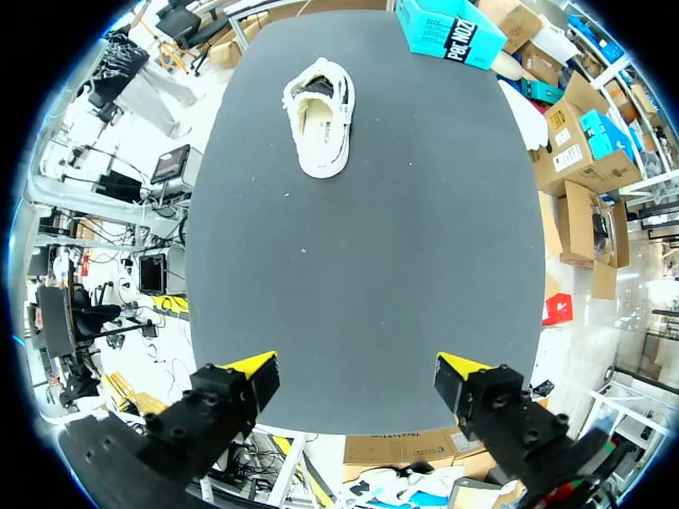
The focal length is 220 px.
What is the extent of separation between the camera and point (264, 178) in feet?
1.092

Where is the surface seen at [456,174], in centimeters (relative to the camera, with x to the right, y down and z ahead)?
(17.5, -16.6, 32.6)

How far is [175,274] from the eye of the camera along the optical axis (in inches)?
32.71

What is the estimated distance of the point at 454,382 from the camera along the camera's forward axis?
7.6cm

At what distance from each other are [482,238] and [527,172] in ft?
0.694

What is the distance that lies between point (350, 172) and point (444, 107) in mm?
250

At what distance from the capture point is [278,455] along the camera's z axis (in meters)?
0.998

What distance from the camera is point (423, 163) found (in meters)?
0.327

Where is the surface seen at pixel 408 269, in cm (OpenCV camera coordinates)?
(8.2, -0.2, 32.6)

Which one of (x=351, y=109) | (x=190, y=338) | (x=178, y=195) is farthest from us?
(x=190, y=338)

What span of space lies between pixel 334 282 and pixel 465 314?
0.214 meters

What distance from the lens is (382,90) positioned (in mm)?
331

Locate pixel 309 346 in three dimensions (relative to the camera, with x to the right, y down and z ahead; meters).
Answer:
(-0.069, 0.116, 0.328)

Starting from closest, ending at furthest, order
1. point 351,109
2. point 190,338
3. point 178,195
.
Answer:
1. point 351,109
2. point 178,195
3. point 190,338

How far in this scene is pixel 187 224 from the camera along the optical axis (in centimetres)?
33.8

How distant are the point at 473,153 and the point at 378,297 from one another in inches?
12.45

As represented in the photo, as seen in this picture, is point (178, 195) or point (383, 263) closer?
point (383, 263)

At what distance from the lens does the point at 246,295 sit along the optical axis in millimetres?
331

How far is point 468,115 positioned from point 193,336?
0.700 meters

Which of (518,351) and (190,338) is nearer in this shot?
(518,351)

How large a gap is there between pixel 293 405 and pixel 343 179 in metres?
0.388

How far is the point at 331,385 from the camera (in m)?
0.327
